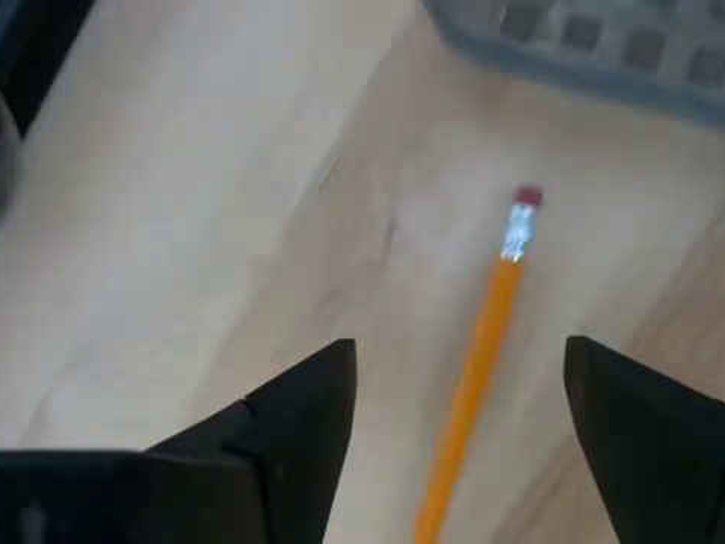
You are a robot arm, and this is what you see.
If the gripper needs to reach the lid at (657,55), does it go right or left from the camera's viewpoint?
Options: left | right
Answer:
right
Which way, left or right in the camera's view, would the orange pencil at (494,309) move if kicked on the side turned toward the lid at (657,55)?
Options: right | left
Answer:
left
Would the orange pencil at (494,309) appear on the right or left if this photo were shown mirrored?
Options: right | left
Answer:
left
